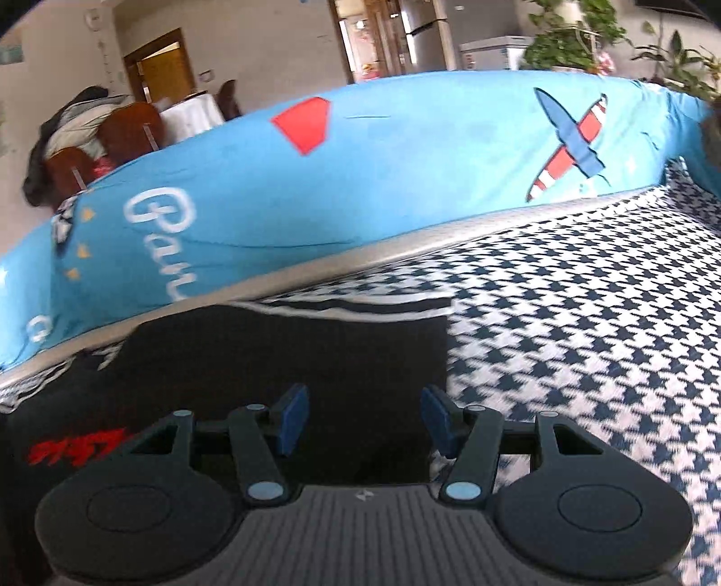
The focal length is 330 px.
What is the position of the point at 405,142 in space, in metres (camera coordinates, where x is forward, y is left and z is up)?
(0.302, -0.042, 0.169)

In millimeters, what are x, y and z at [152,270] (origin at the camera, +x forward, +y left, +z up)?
(321, 235, 47)

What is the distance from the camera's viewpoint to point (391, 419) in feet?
0.596

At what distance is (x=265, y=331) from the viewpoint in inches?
9.61

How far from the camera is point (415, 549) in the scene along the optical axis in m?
0.042

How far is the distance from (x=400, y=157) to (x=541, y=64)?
1354 mm

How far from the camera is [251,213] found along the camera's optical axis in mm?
312

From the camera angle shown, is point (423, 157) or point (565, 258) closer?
point (565, 258)

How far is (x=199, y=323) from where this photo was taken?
0.251m

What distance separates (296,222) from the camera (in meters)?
0.320

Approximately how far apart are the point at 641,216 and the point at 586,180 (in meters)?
0.084

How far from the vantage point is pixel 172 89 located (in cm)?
286.5

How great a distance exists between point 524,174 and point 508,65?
1.417m

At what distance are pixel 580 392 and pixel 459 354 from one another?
0.277ft

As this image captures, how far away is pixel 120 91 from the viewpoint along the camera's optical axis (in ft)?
6.194

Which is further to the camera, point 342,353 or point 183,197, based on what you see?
point 183,197

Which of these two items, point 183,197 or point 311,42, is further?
point 311,42
